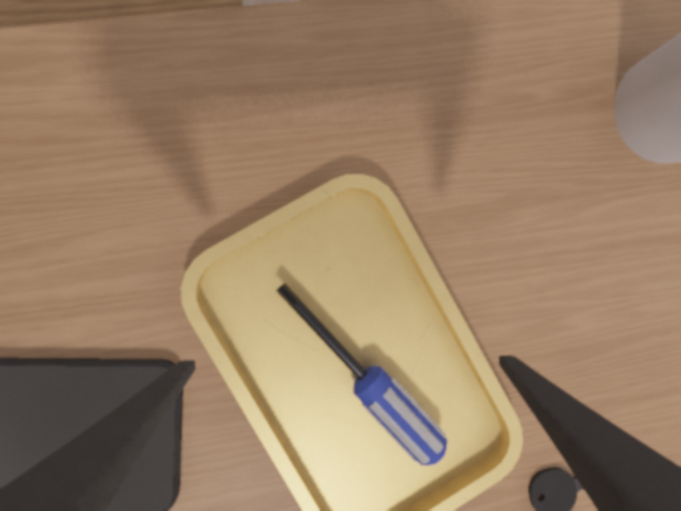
- The key @ [553, 490] — depth?
Options: 11.1 cm | 5.1 cm | 24.3 cm | 2.3 cm
- 24.3 cm
- What is the direct line distance between the tray @ [379, 322] and point [287, 471]?
Options: 11.3 cm | 7.8 cm | 16.4 cm
- 7.8 cm
- what is distance of point [45, 47] to the camera
Options: 21.5 cm | 6.0 cm | 11.3 cm
- 21.5 cm
- Depth reading at the phone @ [73, 403]?
Options: 38.4 cm | 21.1 cm
- 21.1 cm
- the depth at the screwdriver @ [381, 395]?
Options: 10.2 cm | 44.5 cm | 21.4 cm | 92.7 cm
- 21.4 cm
- Distance of the tray @ [379, 322] from the lens?
Options: 23.1 cm | 11.0 cm | 48.7 cm
- 23.1 cm
